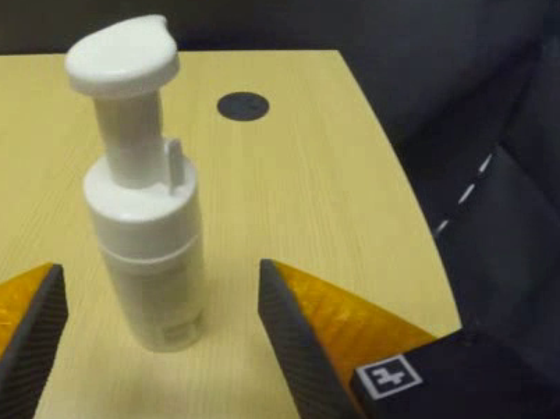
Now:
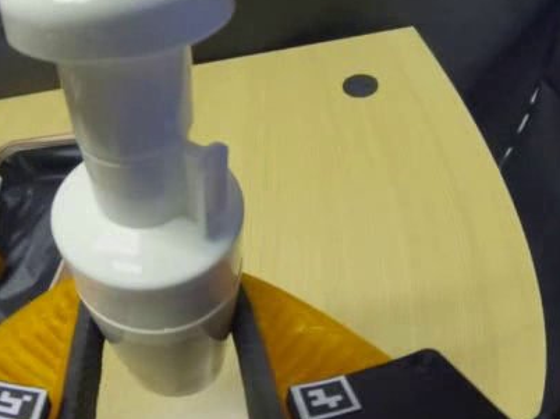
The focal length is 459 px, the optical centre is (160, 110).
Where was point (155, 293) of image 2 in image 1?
moved
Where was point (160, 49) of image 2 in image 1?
moved
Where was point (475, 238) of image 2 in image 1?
hidden
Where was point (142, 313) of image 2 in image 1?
moved
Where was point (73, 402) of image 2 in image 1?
on the gripper
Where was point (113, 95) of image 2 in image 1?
moved
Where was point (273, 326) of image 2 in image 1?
on the gripper
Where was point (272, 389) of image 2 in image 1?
on the gripper
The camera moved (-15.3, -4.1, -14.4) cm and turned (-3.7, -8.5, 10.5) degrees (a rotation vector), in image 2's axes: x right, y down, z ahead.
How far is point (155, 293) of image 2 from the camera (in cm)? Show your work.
Same point in image 1: it moved, so can't triangulate
Depth: about 8.3 cm
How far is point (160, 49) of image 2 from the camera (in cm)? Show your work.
Same point in image 1: it moved, so can't triangulate
Depth: about 6.0 cm
